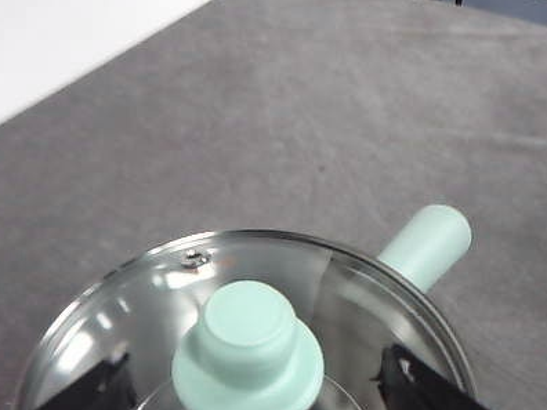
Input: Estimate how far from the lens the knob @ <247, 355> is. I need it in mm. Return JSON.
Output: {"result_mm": 186}
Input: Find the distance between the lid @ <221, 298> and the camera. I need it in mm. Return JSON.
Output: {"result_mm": 198}
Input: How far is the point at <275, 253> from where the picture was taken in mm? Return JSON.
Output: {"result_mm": 281}
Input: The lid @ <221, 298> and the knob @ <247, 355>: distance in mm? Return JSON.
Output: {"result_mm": 21}
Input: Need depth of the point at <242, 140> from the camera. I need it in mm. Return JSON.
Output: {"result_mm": 576}
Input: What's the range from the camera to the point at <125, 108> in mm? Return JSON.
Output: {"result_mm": 610}
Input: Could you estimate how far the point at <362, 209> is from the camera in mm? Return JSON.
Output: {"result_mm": 508}
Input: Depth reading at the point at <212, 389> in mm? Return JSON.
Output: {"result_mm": 198}
